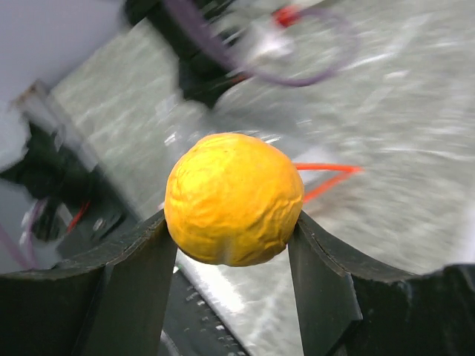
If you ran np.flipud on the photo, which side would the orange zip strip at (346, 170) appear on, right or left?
right
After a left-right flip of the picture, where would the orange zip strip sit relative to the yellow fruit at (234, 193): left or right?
left
